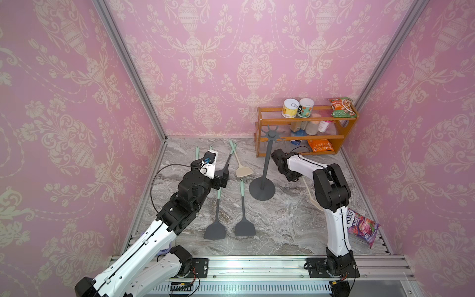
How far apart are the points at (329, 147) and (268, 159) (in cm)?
52.9
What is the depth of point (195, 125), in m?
1.188
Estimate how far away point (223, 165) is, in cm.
108.3
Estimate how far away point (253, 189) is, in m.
0.983
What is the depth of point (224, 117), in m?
1.142
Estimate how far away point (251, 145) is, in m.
1.189
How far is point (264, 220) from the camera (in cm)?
88.0
